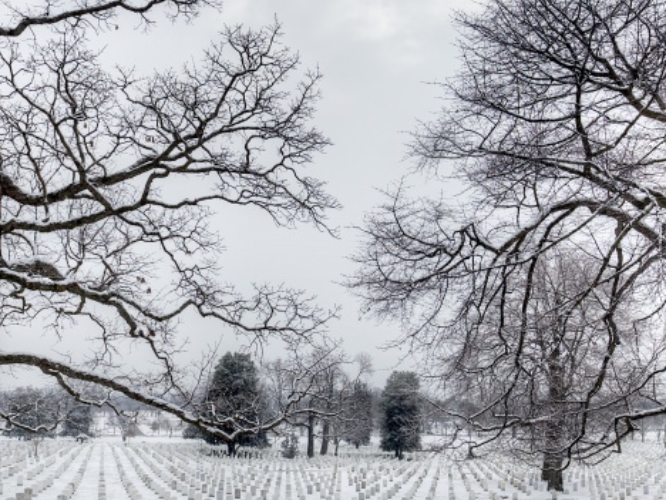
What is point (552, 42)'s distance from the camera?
652cm

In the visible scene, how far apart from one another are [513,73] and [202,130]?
17.7 feet

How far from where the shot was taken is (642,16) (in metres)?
6.40

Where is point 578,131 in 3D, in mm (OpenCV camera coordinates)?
(2356, -1123, 6591)

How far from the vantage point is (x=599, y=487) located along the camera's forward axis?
22789 mm

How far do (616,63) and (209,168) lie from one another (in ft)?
21.5

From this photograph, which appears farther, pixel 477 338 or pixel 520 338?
pixel 477 338

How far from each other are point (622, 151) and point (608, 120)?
1.81 ft

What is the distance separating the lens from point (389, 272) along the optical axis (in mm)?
9898

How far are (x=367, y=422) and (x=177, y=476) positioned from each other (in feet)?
74.9

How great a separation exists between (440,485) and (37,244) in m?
18.0

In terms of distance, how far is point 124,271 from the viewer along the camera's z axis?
38.8 feet

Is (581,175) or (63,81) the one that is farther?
(63,81)

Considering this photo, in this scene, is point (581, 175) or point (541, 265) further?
point (541, 265)

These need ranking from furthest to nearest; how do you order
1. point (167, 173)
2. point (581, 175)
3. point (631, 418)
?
point (167, 173) > point (631, 418) > point (581, 175)

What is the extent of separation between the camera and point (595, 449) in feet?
31.3

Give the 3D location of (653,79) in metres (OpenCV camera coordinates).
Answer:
(2.97, -1.57, 6.38)

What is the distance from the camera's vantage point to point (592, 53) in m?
6.20

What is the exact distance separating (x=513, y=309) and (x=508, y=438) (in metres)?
2.09

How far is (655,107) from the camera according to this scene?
7210mm

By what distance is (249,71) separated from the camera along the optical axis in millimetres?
10581

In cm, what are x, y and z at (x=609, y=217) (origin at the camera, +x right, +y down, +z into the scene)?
(372, -43, 920)

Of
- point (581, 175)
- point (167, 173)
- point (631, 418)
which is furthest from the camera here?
point (167, 173)
